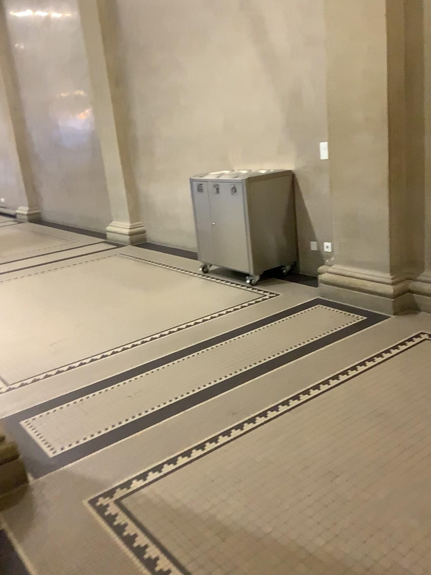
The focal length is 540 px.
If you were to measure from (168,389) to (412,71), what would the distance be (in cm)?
269

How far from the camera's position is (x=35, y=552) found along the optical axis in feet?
6.76

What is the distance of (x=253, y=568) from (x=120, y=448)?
1.02 meters

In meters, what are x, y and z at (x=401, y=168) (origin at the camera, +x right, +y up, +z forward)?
(1.34, 0.85, 3.88)

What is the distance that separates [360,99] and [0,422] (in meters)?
3.17

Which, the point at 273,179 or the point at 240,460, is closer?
the point at 240,460

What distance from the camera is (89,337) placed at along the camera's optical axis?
13.7 ft

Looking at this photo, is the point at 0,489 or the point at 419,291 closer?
the point at 0,489

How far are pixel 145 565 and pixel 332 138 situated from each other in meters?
3.31

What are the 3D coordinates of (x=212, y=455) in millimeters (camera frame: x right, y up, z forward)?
(-14, -780, 2547)

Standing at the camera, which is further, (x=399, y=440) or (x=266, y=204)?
(x=266, y=204)

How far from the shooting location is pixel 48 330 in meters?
4.44

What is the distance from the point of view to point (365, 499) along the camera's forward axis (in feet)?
7.03

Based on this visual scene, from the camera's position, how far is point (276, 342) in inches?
147

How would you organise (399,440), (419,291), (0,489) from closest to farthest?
(0,489) < (399,440) < (419,291)

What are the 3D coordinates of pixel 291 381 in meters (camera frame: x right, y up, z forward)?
(0.44, -0.55, 3.18)

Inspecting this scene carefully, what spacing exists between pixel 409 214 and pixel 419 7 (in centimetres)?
140

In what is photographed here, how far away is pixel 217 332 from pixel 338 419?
1458mm

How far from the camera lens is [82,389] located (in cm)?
334

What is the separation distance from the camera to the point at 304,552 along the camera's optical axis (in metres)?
1.92

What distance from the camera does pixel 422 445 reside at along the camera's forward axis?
2430 mm

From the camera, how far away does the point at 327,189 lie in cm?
440

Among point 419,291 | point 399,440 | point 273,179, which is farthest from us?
point 273,179
